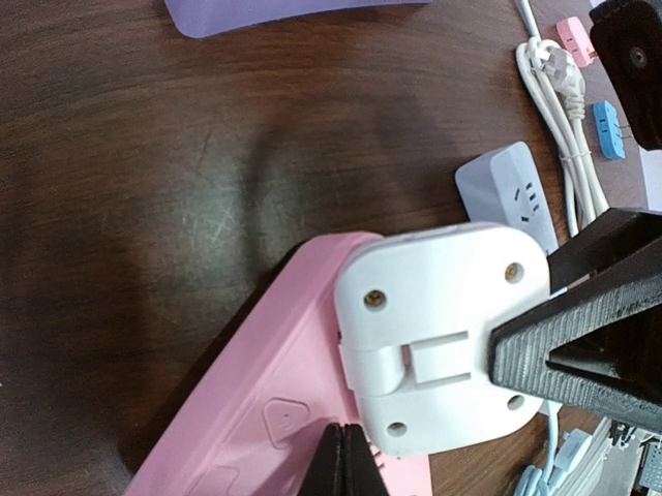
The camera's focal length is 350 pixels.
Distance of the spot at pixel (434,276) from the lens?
8.0 centimeters

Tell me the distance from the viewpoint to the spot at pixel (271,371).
8.7 centimeters

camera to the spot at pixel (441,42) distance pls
17.4 centimeters

